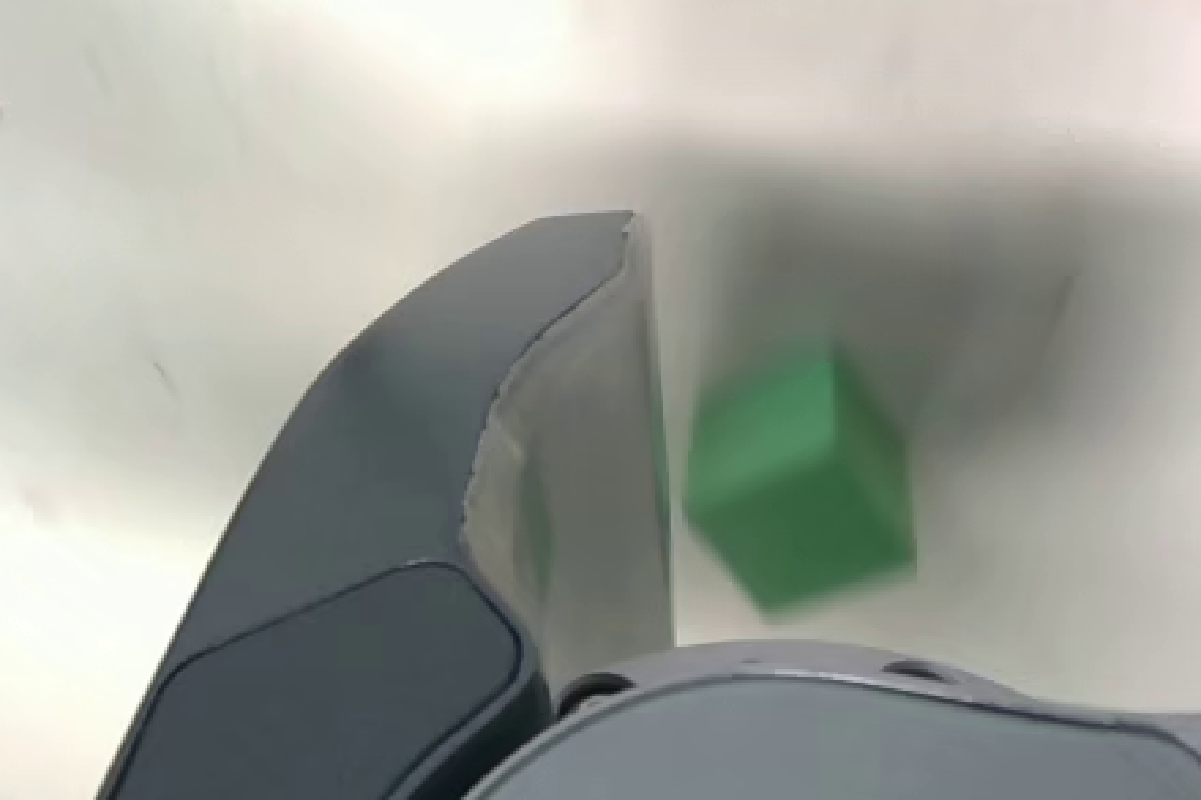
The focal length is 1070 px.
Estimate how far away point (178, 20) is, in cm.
23.0
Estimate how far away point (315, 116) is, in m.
0.239
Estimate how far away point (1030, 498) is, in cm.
27.2
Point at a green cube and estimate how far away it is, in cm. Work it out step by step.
Pixel: (798, 498)
Opposite edges: (760, 375), (831, 590)
Apparent size = √((831 - 760)² + (590 - 375)²) = 226 px
True size ≈ 5.3 cm
Depth = focal length · true size / apparent size = 1070 · 5.3 / 226 = 25.1 cm
